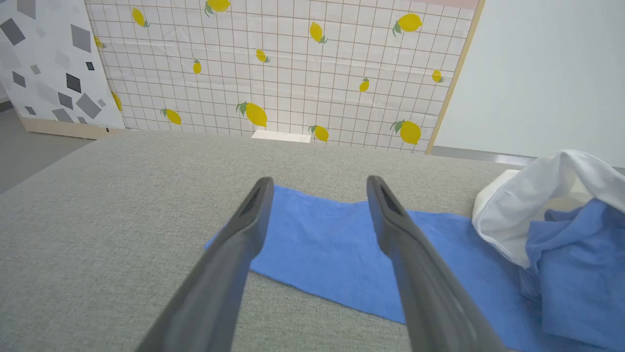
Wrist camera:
distance from camera to the point at (115, 331)?
1. 15.8 cm 2. 7.6 cm
1. 15.8 cm
distance from camera to the plain light wall at pixel (537, 73)?
1. 90.6 cm 2. 44.1 cm 3. 21.4 cm
1. 90.6 cm
distance from camera to the point at (527, 17)?
1. 175.7 cm 2. 81.3 cm
2. 81.3 cm
distance from camera to the pale panel at pixel (49, 64)?
1. 86.0 cm 2. 133.9 cm
1. 86.0 cm
distance from camera to the grid-patterned panel at pixel (293, 73)?
1. 82.6 cm 2. 38.1 cm 3. 8.1 cm 4. 17.6 cm
1. 82.6 cm
distance from camera to the point at (220, 86)?
1. 46.4 cm 2. 87.2 cm
2. 87.2 cm
